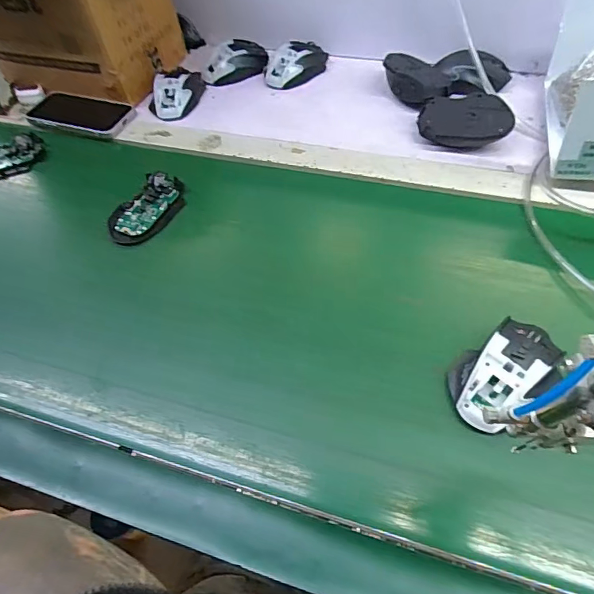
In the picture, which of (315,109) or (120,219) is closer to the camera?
(120,219)

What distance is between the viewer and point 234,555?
347 millimetres

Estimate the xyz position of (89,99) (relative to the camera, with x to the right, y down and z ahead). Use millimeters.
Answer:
(-332, -318, 734)

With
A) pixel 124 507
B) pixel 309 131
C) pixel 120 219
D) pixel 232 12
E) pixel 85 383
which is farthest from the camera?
pixel 232 12

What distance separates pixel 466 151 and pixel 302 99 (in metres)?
0.270

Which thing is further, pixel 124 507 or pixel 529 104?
pixel 529 104

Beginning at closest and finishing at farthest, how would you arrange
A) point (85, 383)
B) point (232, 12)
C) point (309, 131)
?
point (85, 383)
point (309, 131)
point (232, 12)

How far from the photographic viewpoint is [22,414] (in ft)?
1.443

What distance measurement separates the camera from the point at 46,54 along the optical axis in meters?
0.701

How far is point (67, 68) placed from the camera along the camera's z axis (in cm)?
72.2

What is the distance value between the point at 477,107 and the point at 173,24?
50.7cm

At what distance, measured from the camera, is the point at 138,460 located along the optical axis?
40.6 centimetres

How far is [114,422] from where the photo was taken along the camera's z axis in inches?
16.99

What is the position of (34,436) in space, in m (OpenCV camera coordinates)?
(-0.241, 0.128, 0.420)

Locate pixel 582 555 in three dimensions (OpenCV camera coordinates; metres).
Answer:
(0.213, 0.193, 0.342)

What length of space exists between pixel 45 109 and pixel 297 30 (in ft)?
1.522

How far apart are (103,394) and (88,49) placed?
535 mm

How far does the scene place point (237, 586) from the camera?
504 millimetres

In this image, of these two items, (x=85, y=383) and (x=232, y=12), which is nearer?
(x=85, y=383)

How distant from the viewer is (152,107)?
0.717 metres

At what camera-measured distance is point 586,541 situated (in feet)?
1.152

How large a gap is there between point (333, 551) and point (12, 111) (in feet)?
2.599

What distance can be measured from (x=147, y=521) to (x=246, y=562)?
0.089 m
